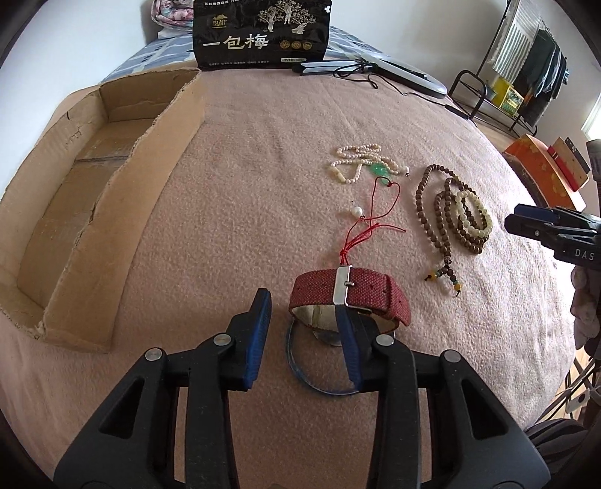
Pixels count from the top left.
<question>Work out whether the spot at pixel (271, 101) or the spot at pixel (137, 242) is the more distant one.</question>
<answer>spot at pixel (271, 101)</answer>
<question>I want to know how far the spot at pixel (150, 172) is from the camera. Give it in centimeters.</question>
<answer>13.4</answer>
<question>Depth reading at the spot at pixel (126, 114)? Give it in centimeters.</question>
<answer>20.1</answer>
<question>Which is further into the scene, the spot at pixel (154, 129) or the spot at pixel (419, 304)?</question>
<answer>spot at pixel (419, 304)</answer>
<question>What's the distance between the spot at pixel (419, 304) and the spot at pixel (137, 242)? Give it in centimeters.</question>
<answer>20.9</answer>
